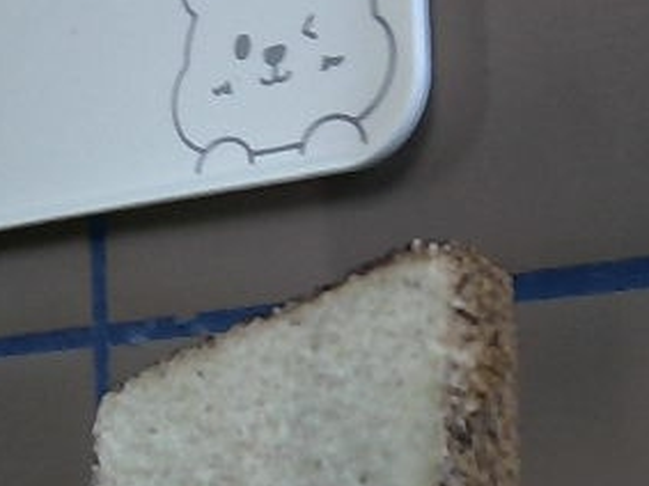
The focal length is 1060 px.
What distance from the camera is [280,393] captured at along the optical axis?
0.160 metres

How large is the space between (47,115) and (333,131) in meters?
0.158

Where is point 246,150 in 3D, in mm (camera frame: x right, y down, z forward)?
(-29, -35, 402)

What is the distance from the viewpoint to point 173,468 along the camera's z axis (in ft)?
0.572

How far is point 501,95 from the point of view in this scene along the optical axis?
0.339 meters

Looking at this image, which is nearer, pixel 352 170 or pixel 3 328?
pixel 352 170

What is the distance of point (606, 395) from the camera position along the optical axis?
308 millimetres

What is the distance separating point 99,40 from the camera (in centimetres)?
45.8

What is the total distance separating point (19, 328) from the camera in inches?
18.52

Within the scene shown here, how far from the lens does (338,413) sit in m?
0.150

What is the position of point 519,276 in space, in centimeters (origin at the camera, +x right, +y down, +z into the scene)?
(6.0, 1.0, 32.8)

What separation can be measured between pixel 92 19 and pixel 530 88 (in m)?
0.212

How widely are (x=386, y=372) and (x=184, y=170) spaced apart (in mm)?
286

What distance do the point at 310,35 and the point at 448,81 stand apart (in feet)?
0.206

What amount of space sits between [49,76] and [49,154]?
3.5 centimetres

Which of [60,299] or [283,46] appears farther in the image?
[60,299]

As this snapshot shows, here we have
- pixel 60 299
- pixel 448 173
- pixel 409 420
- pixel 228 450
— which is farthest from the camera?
pixel 60 299

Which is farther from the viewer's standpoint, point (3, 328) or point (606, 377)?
point (3, 328)

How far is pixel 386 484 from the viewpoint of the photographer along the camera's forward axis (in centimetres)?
14.0

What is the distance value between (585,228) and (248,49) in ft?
0.508

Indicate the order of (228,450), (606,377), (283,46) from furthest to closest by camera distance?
(283,46), (606,377), (228,450)

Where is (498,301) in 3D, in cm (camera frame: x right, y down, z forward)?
(2.5, 0.8, 14.9)

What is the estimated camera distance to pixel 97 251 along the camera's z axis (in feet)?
1.461
